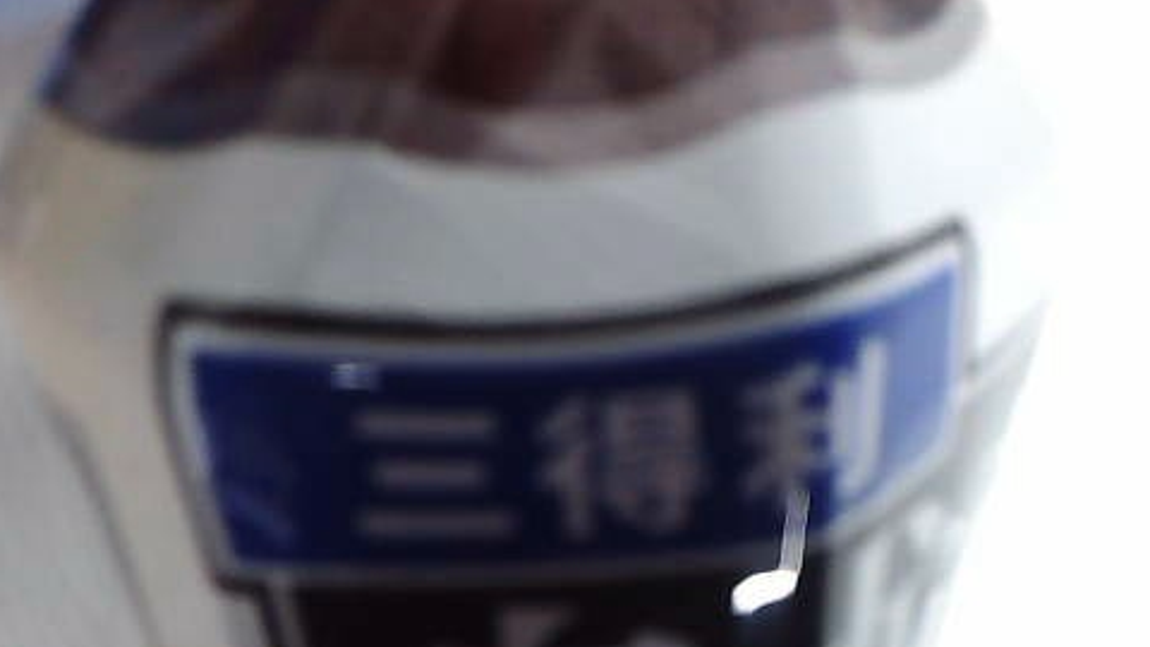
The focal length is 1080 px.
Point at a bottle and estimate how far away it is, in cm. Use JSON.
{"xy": [616, 430], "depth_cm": 9.4}
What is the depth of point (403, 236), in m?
0.153
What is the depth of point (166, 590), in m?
0.269
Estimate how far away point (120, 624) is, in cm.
27.1
